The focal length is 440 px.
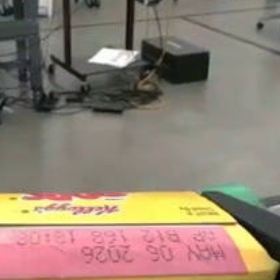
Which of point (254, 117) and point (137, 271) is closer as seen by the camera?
point (137, 271)

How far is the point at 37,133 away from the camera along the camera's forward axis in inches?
96.75

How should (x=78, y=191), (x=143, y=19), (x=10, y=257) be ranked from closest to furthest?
1. (x=10, y=257)
2. (x=78, y=191)
3. (x=143, y=19)

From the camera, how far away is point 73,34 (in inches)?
163.97

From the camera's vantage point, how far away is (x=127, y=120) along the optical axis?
2.658 metres

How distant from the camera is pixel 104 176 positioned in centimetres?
209.2

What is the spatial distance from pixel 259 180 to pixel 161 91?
3.791 ft

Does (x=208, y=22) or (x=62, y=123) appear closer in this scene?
(x=62, y=123)

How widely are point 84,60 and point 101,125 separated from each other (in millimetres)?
1051

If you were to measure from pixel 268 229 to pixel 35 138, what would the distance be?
2390 millimetres

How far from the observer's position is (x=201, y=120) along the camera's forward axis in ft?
8.830

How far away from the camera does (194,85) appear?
3223mm

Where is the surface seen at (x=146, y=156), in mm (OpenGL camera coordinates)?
(23, -82, -2293)

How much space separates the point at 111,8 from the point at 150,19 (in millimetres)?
869

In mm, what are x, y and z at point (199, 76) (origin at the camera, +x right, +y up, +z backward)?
(404, 458, -3330)

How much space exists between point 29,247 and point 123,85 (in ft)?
10.097

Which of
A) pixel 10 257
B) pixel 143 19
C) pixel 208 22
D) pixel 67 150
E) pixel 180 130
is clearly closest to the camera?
pixel 10 257

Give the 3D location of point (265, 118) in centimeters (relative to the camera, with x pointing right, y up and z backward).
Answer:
(69.6, 12.6, -276.0)

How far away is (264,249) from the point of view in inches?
3.49

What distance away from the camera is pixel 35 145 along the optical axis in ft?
7.670

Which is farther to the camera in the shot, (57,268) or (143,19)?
(143,19)

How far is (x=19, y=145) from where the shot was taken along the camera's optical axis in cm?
232.8

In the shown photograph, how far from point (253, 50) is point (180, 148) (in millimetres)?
1912
